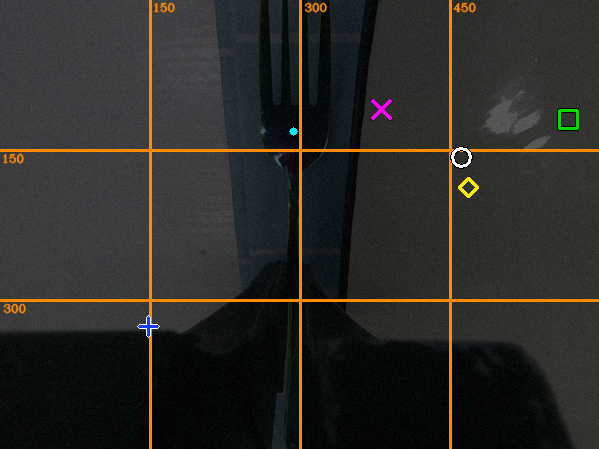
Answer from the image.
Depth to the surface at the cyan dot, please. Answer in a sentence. In this image, the depth of the surface at the cyan dot is roughly 12.3 centimeters.
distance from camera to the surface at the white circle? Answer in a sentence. The picture puts the surface at the white circle at a depth of 13.3 centimeters.
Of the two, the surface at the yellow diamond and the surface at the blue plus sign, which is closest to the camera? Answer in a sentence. Looking at the surface at the yellow diamond and the surface at the blue plus sign, the camera sits closer to the surface at the yellow diamond.
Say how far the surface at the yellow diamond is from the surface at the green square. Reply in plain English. Straight-line distance, the surface at the yellow diamond to the surface at the green square: 3.9 centimeters.
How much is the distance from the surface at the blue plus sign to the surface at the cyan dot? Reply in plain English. Straight-line distance, the surface at the blue plus sign to the surface at the cyan dot: 12.5 centimeters.
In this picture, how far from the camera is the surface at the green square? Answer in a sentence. Relative to the camera, the surface at the green square sits at a depth of 12.4 centimeters.
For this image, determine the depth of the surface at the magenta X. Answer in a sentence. Relative to the camera, the surface at the magenta X sits at a depth of 13.0 centimeters.
